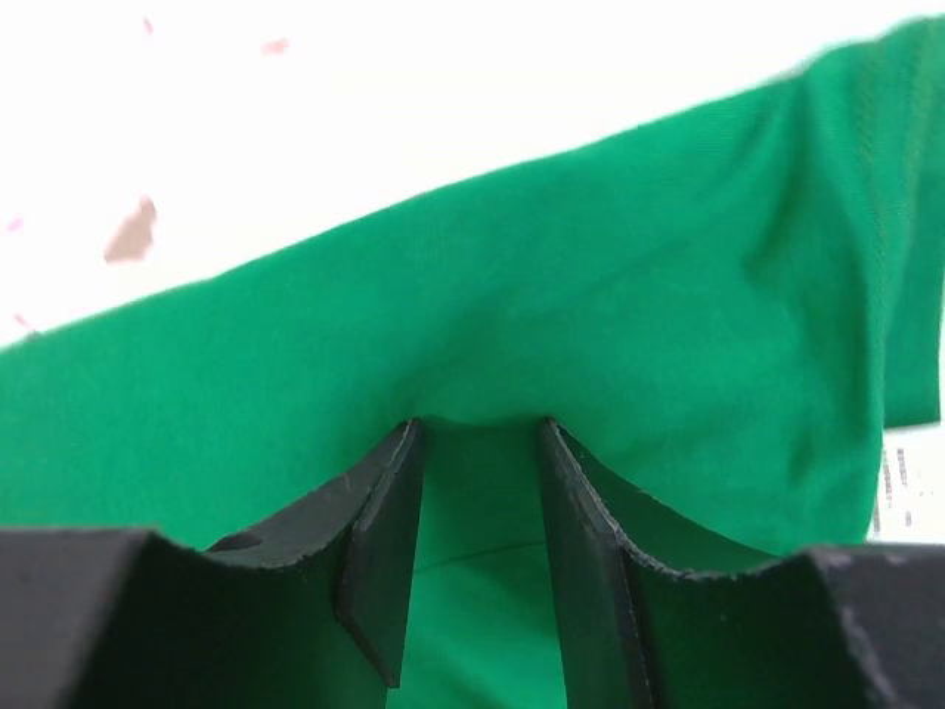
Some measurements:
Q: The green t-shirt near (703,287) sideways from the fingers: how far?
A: Probably 53 mm to the right.
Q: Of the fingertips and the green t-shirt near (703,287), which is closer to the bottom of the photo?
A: The fingertips are closer to the bottom edge than the green t-shirt near (703,287).
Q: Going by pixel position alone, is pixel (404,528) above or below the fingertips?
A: Pixel (404,528) appears below the fingertips in the picture.
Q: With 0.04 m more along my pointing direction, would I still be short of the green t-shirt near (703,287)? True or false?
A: False
